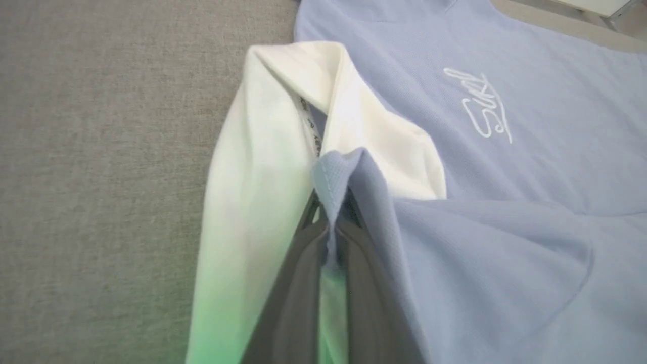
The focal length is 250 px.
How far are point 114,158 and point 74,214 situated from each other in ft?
0.090

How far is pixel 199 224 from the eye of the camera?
0.108 metres

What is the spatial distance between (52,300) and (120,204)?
4.2cm

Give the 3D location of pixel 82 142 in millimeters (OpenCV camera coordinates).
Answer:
(-109, -14, 109)

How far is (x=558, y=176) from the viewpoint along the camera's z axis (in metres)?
0.160

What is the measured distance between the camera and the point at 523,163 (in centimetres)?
15.8

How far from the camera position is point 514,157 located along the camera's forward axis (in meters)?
0.158

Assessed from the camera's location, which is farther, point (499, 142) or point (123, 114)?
point (499, 142)

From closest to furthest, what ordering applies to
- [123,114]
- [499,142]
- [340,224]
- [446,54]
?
1. [340,224]
2. [123,114]
3. [499,142]
4. [446,54]

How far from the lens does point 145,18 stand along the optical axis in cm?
13.9

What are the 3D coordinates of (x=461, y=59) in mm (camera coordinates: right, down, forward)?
(107, -86, 187)

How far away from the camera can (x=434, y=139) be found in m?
0.149

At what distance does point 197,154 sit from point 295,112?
0.169 feet

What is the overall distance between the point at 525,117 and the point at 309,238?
0.194 meters

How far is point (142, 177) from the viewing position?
110 mm

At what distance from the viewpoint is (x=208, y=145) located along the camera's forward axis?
121mm

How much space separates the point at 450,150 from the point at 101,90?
190 mm

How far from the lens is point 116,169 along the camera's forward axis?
109 millimetres

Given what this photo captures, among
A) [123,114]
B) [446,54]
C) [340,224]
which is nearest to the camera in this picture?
[340,224]

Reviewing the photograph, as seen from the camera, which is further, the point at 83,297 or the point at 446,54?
the point at 446,54

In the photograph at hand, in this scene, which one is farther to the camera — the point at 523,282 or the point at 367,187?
the point at 523,282

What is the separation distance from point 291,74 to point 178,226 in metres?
0.091

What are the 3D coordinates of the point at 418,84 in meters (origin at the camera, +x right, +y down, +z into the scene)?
(0.064, -0.059, 0.165)
